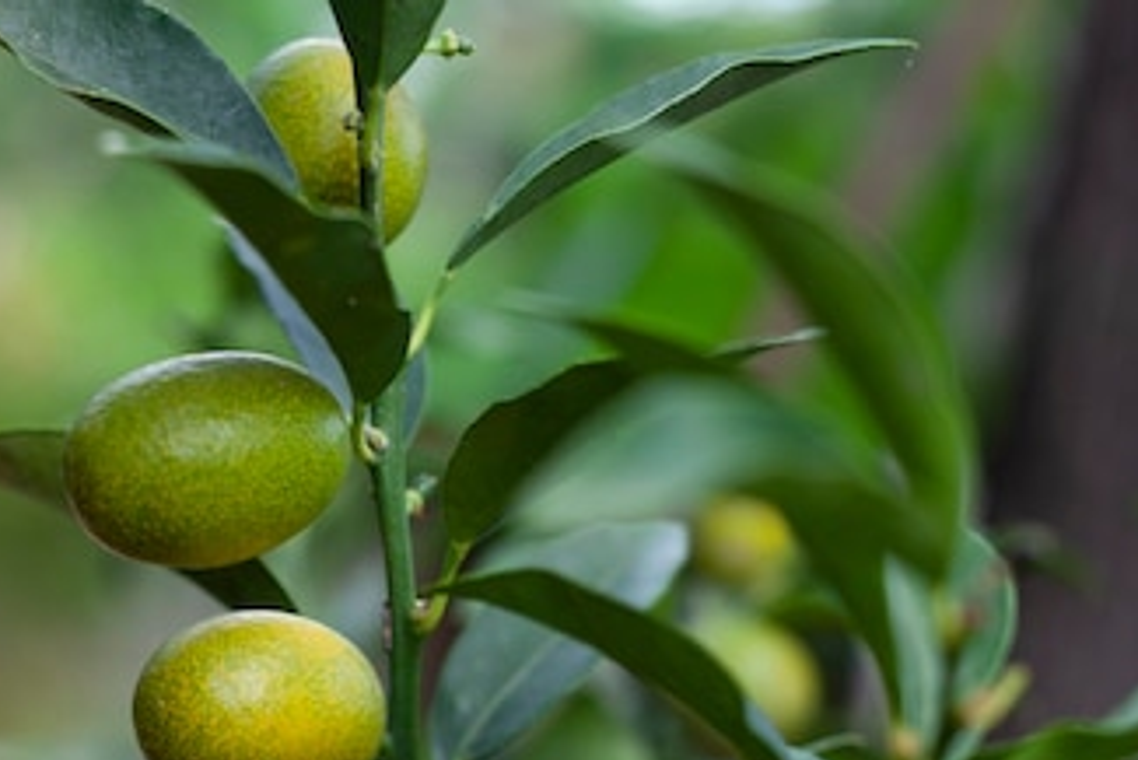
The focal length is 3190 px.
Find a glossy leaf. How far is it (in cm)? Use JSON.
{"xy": [639, 127], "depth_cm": 36.5}
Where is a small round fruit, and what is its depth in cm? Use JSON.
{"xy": [204, 460], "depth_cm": 35.9}
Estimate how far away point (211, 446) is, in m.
0.360
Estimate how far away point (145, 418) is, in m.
0.360
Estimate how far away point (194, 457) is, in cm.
36.0
